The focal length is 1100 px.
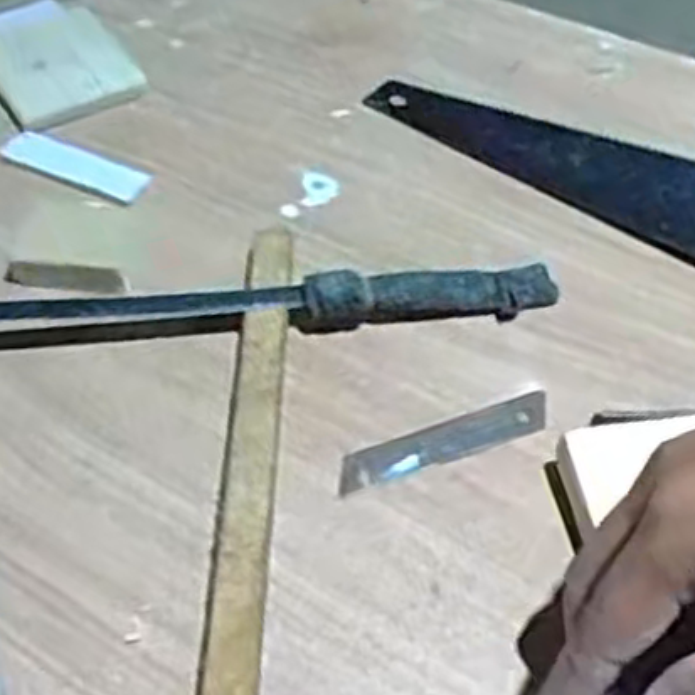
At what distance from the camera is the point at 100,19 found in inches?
24.28

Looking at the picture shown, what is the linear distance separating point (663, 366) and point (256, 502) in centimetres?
18.7

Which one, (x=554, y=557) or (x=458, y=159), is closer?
(x=554, y=557)

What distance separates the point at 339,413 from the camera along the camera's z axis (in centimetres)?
44.5

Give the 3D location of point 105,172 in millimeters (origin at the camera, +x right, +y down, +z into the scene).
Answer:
(-118, -85, 531)

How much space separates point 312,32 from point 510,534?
1.083ft

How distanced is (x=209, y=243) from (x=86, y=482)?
0.134 metres

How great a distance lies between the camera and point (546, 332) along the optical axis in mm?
477

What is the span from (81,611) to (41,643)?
0.056 feet

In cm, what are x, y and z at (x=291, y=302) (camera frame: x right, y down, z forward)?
(-2.4, -1.9, 46.8)

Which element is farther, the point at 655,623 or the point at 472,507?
the point at 472,507

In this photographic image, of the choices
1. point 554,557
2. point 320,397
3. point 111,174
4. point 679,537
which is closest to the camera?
point 679,537

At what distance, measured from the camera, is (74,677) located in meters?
0.371

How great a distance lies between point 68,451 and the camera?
43.1 centimetres

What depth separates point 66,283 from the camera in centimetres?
48.2

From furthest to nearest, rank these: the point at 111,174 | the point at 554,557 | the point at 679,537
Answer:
1. the point at 111,174
2. the point at 554,557
3. the point at 679,537

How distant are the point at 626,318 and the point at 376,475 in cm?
14.0

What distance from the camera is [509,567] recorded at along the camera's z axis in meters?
0.405

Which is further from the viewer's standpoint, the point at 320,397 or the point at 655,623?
the point at 320,397

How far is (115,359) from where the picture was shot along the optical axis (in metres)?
0.460

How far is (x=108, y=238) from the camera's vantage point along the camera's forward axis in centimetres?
49.9

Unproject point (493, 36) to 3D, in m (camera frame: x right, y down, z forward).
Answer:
(0.083, -0.176, 0.619)
